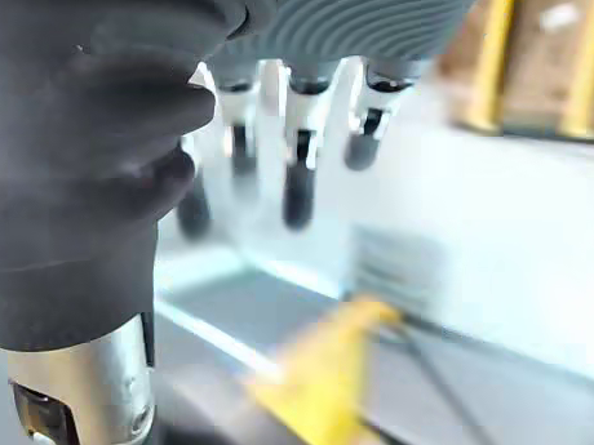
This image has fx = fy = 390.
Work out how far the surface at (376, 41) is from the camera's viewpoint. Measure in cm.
9.7cm.
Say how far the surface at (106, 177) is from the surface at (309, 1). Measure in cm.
5.6cm.
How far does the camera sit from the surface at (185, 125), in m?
0.064m.
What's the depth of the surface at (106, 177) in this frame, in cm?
6.1cm.
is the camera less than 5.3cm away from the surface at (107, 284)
Nope.
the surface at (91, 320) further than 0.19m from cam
Nope.
